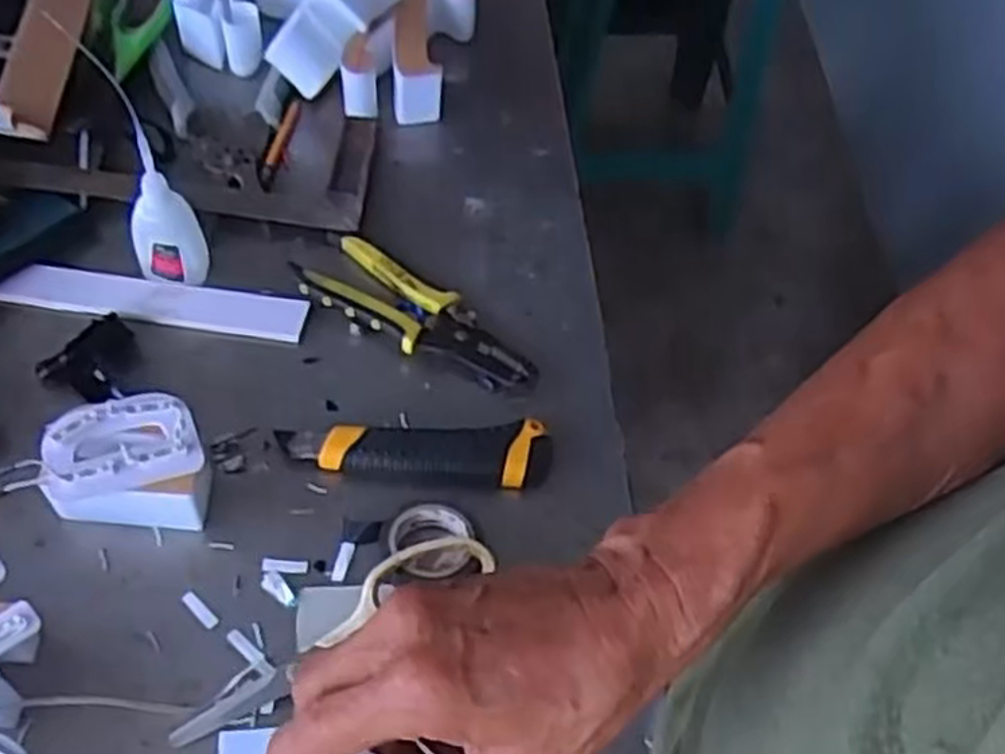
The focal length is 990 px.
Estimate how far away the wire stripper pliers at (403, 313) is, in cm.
63.7
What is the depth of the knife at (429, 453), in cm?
58.9
